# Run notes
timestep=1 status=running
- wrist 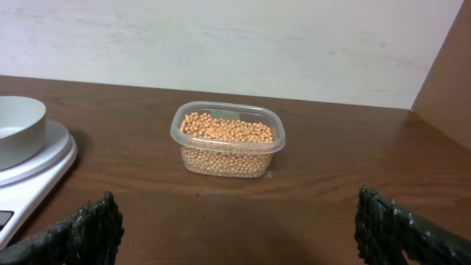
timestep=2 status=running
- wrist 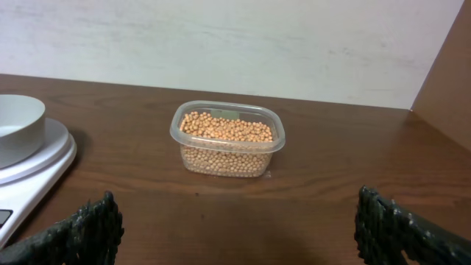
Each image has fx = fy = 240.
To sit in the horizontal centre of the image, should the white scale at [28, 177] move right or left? right
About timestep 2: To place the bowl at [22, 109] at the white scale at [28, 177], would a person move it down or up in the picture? down
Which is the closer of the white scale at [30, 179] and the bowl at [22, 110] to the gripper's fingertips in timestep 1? white scale
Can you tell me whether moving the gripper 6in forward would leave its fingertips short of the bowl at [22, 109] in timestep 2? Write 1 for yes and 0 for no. 1
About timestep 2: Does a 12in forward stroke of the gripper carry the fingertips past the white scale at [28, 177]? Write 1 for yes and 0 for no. 1
